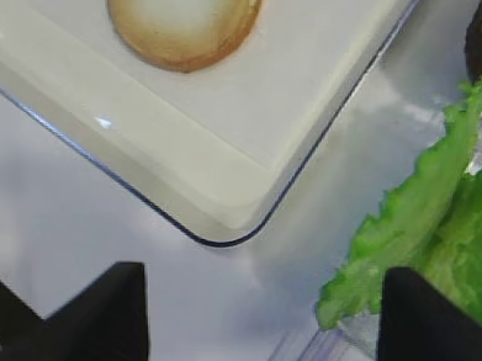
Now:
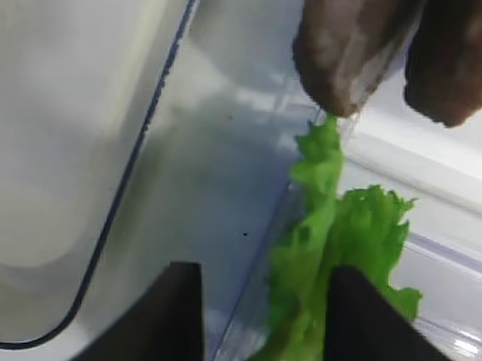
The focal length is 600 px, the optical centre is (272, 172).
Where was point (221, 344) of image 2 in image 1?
hidden
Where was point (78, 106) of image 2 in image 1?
[293, 99]
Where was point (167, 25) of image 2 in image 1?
[366, 54]
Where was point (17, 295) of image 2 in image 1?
[215, 222]
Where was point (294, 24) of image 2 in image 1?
[455, 65]
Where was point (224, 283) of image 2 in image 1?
hidden
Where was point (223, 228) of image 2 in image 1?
[375, 201]
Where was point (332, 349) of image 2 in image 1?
on the gripper
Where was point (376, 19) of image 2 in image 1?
out of view
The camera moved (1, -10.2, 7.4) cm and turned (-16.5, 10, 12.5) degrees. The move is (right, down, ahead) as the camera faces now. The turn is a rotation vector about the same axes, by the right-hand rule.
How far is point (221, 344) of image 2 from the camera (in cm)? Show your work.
Match in image 1: hidden, so can't triangulate
Depth by eye ≈ 23.9 cm
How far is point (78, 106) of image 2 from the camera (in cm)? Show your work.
Match in image 1: (293, 99)
Lens distortion: small
Without the rotation = (293, 99) rotated by (16.5, -10, -12.5) degrees = (147, -80)
Disparity in y = -80 − 106 = -186 px
Pixels from centre = -80 − 172 = -252 px
Depth = (focal length × move down − pixels from centre × move ahead) / disparity = (600 × (-10.2) − (-252) × 7.4) / (-186) = (-6120 − (-1864.8)) / (-186) = -4255.2 / (-186) = 22.9 cm
